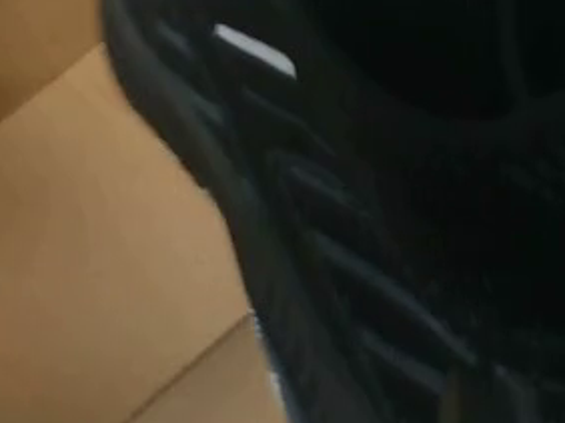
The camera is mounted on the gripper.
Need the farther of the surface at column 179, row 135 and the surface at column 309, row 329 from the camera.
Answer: the surface at column 179, row 135
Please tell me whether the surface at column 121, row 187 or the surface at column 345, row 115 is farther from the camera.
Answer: the surface at column 121, row 187
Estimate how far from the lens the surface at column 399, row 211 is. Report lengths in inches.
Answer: approximately 6.7 inches
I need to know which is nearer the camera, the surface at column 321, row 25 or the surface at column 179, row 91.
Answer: the surface at column 321, row 25
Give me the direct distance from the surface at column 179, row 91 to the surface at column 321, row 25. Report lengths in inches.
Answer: approximately 2.0 inches
